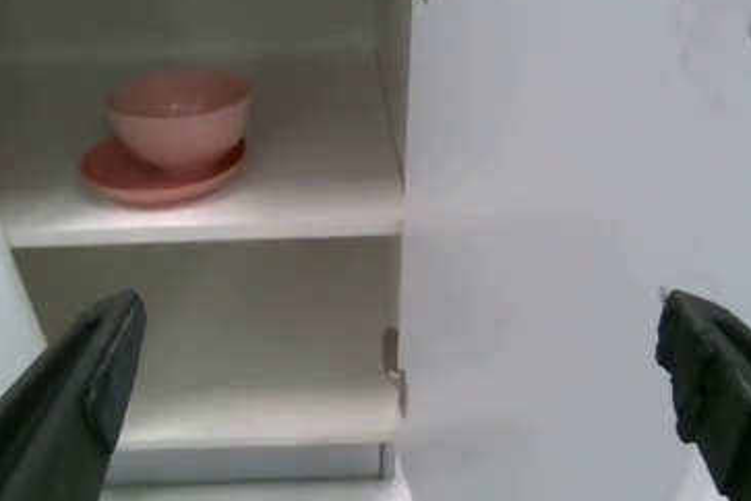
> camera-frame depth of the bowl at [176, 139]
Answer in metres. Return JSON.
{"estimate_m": 0.620}
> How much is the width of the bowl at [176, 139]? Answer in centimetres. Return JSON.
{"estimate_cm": 12.1}
